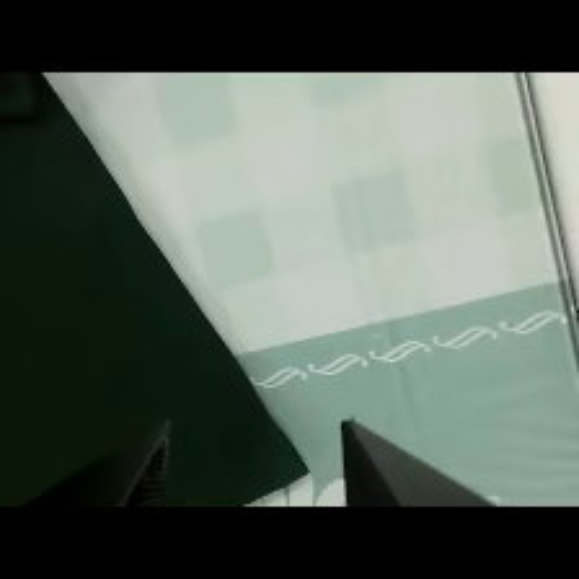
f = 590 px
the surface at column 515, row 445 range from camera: 0.350 m.
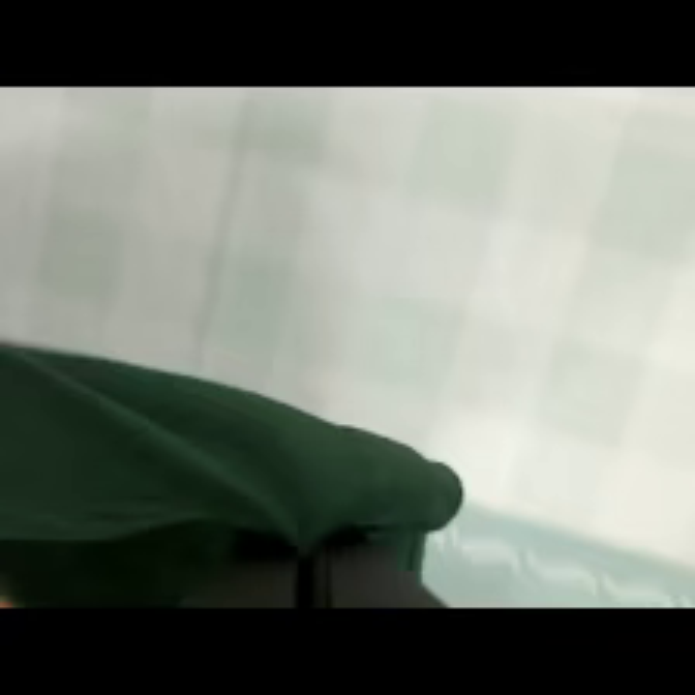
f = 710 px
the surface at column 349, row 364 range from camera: 0.329 m.
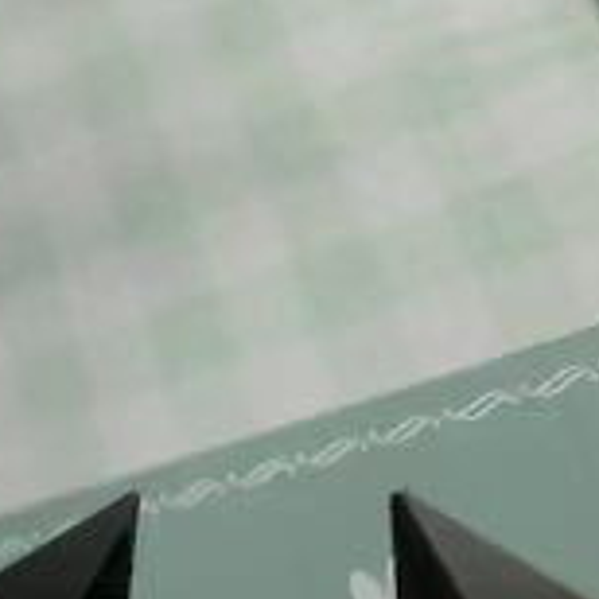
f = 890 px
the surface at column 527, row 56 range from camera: 0.440 m.
